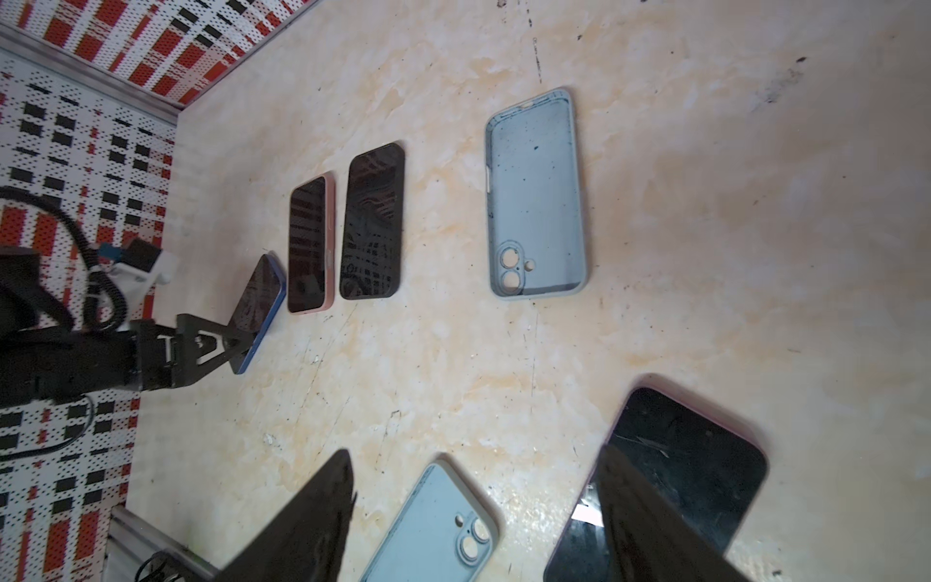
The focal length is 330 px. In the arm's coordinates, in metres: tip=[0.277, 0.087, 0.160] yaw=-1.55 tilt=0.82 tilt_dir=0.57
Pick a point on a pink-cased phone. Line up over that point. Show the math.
Pink-cased phone: pixel (312, 211)
Where the gripper would land: (575, 405)
Gap right in the picture ≈ -0.285 m
Gap up in the picture ≈ 0.188 m
Picture right, in the arm's axes = (cos(yaw), sin(yaw)) = (cos(-1.55), sin(-1.55)) = (0.021, -1.000)
Picture up, in the arm's axes = (-sin(yaw), cos(yaw)) = (1.000, 0.021)
Move = gap right × picture right + gap up × picture up = -0.285 × (0.021, -1.000) + 0.188 × (1.000, 0.021) = (0.182, 0.289) m
Target = tip + move = (0.277, 0.087) + (0.182, 0.289) = (0.459, 0.376) m
Distance to move = √(0.182² + 0.289²) = 0.342 m
Lined up before the move (within 0.02 m)? 0.342 ≥ 0.02, so no
